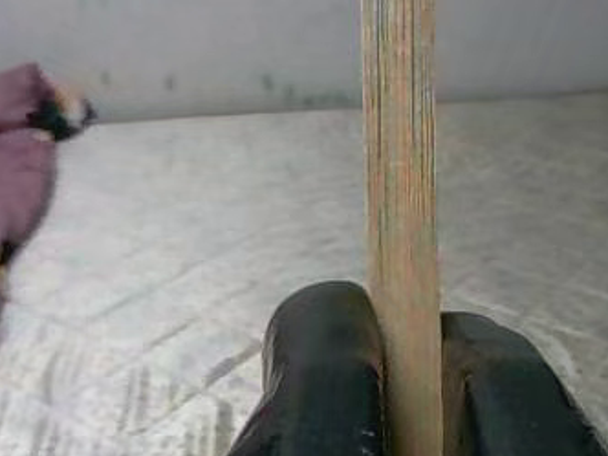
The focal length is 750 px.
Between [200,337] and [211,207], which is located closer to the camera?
[200,337]

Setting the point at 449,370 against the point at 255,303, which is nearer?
the point at 449,370

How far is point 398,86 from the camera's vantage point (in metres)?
0.093

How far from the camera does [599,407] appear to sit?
66.2cm

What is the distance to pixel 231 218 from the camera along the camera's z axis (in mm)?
1060

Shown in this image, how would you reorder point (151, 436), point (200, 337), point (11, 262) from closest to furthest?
point (151, 436) → point (200, 337) → point (11, 262)

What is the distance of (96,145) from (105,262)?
44.7 cm

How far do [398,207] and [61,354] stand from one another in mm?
754

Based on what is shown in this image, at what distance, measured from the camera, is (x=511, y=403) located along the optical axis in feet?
0.226

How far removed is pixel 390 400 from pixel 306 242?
89.6 centimetres

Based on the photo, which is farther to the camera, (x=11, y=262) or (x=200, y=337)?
(x=11, y=262)

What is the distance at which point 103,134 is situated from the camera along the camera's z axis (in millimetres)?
1397

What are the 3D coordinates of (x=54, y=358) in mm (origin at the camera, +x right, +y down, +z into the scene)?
(-256, 135, 778)

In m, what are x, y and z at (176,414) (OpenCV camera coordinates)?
(-0.117, 0.173, 0.688)

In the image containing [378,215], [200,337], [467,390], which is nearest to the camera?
[467,390]

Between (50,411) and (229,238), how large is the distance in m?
0.364

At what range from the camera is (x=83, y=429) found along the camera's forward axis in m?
0.677

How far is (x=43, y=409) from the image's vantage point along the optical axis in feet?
2.315

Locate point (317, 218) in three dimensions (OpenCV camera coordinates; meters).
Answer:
(0.020, -0.012, 1.049)

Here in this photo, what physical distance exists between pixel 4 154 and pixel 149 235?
0.353 meters

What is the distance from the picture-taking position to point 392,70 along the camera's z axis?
0.308 ft

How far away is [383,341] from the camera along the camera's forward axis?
0.087m

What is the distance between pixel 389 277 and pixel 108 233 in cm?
98.4
